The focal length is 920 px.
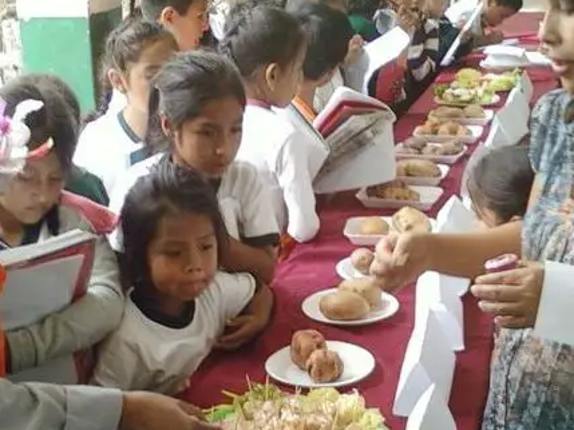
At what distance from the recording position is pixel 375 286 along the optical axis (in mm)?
1768

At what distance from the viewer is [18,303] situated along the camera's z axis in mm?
1299

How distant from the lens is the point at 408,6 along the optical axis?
14.5ft

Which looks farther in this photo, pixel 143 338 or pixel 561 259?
pixel 143 338

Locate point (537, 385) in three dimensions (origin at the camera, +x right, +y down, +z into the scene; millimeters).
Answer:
(331, 226, 1225)

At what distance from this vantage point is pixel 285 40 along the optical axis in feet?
7.48

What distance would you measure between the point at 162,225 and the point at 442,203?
46.0 inches

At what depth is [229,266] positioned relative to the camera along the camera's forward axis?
1765mm

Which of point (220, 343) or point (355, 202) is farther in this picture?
point (355, 202)

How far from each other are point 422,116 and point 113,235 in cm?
223

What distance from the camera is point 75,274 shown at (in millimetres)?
1372

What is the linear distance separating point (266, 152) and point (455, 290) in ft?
2.25

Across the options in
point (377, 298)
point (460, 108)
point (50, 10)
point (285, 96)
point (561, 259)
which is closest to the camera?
point (561, 259)

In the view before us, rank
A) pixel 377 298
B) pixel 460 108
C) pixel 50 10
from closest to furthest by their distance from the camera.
pixel 377 298 → pixel 50 10 → pixel 460 108

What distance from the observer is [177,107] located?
1.87 m

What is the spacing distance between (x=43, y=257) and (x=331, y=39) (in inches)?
66.7

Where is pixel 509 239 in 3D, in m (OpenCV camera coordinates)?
(0.34, 0.04, 1.41)

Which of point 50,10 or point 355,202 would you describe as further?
point 50,10

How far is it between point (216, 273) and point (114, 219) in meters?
0.20

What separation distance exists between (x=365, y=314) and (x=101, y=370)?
0.51 m

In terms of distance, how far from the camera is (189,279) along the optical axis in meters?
1.54

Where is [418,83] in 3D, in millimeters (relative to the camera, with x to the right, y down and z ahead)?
(596, -599, 4176)

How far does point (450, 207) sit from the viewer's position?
1953mm
